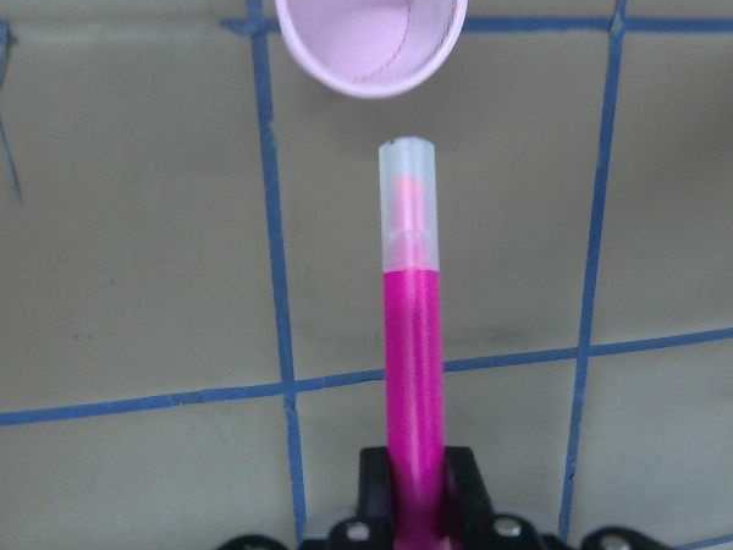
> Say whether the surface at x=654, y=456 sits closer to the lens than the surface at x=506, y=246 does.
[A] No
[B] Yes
[A] No
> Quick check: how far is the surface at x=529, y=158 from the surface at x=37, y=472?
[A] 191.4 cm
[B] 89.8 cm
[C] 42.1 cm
[C] 42.1 cm
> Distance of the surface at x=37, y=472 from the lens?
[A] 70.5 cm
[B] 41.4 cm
[B] 41.4 cm
